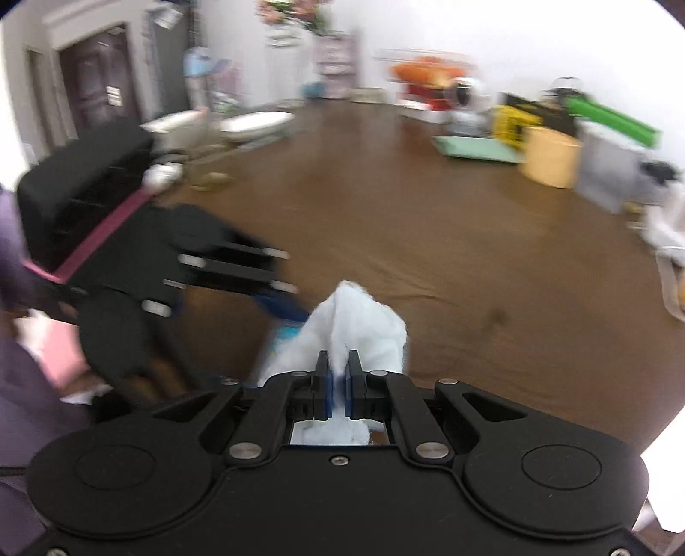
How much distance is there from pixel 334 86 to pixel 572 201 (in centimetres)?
88.8

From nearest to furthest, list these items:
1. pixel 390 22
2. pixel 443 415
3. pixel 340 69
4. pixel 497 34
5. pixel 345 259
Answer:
pixel 443 415
pixel 345 259
pixel 497 34
pixel 390 22
pixel 340 69

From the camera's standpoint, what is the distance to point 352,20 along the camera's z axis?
32.87 inches

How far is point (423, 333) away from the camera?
0.711 ft

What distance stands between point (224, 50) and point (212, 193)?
210.0 centimetres

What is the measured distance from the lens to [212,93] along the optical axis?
84.5 centimetres

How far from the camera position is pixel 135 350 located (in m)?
0.122

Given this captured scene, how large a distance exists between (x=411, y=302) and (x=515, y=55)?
26.73 inches

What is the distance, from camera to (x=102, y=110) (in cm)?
219.6

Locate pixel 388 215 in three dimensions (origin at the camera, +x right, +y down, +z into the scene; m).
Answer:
(0.055, -0.070, 0.348)

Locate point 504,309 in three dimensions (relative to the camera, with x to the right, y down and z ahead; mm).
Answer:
(131, 24, 227)

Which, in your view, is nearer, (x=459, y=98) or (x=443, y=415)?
(x=443, y=415)

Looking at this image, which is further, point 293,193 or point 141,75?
point 141,75

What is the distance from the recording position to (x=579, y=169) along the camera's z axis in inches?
15.41

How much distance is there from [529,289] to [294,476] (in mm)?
262

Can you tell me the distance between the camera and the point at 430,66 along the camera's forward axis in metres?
0.617

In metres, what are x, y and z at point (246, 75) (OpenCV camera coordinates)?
(-0.587, -1.297, 1.676)

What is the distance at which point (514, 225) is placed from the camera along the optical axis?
1.058 ft

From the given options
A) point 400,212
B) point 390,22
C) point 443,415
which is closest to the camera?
point 443,415

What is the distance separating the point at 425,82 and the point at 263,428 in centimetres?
78.7

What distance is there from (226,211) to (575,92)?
675 mm

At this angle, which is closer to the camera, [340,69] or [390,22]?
[390,22]

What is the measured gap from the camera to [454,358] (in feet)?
0.649
